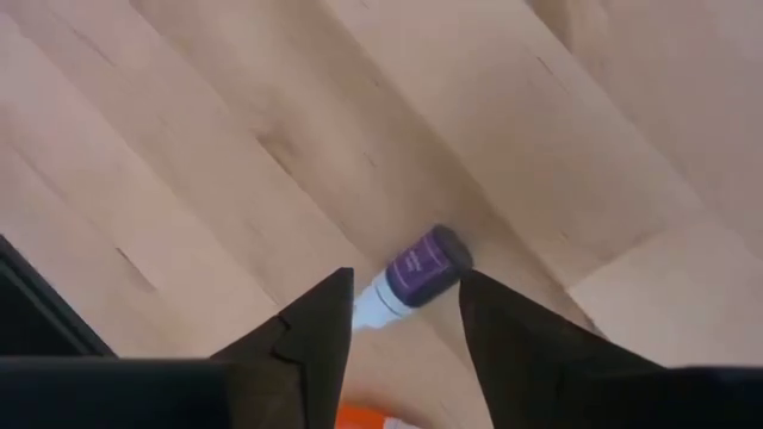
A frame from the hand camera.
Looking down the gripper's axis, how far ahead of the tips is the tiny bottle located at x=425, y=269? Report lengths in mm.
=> Approx. 12 mm.
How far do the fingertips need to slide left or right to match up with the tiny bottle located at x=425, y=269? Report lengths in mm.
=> Right by 4 mm.
